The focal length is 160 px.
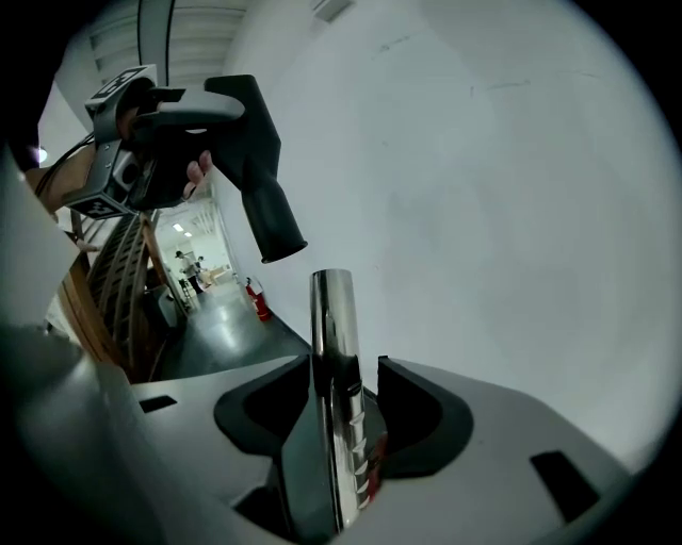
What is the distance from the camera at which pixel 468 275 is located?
8.64 inches

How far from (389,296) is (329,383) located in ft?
0.98

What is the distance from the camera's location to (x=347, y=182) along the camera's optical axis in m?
0.33

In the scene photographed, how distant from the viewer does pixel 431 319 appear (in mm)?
301

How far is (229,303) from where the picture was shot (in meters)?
2.17

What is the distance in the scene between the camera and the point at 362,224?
13.48 inches

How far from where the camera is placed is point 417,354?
36.2 cm

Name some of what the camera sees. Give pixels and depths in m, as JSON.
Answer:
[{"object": "chrome wand", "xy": [334, 351], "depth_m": 0.097}]

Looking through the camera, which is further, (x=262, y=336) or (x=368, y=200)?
(x=262, y=336)

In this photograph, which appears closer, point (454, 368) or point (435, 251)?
point (435, 251)

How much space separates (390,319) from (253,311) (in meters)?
1.87

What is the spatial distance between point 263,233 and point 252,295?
5.431 ft

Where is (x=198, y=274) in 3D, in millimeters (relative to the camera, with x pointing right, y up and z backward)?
(-3630, -22, -3322)

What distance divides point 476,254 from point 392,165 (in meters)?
0.20

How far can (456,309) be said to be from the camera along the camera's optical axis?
253mm

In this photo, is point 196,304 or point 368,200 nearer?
point 368,200

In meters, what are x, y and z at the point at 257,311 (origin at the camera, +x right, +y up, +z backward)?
(-0.862, -0.396, -1.531)

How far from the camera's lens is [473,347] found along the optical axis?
24.3cm
